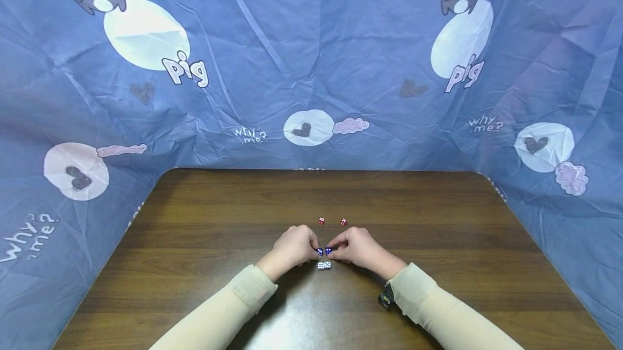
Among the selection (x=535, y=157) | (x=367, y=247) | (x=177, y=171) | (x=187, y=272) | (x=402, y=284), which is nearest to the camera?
(x=402, y=284)

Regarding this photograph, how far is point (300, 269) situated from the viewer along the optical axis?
1.758ft

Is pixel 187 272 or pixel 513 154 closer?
pixel 187 272

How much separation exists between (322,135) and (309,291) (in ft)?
1.306

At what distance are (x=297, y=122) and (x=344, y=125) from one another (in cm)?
11.9

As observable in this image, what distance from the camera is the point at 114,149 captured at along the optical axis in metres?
0.522

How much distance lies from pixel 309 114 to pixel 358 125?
13.4 cm

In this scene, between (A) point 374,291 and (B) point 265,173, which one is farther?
(B) point 265,173

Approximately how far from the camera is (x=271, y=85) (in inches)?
19.28

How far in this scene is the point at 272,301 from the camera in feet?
1.606

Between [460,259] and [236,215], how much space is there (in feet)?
1.800

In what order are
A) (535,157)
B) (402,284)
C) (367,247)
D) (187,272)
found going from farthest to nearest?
(535,157)
(187,272)
(367,247)
(402,284)

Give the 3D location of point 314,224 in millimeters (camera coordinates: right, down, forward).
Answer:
(2, 137, 624)

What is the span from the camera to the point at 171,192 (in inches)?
26.47

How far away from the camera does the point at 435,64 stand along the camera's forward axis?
468mm

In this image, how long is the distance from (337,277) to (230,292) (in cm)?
23.6

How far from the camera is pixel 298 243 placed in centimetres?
46.8

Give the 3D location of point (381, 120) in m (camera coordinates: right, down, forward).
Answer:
(0.167, -0.151, 0.607)

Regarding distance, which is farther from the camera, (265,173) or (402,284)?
(265,173)

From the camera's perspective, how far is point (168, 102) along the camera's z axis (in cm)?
56.1

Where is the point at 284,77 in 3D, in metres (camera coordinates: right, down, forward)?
(-0.058, -0.213, 0.477)

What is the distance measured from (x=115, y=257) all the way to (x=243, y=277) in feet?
1.169

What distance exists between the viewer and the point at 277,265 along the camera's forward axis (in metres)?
0.421
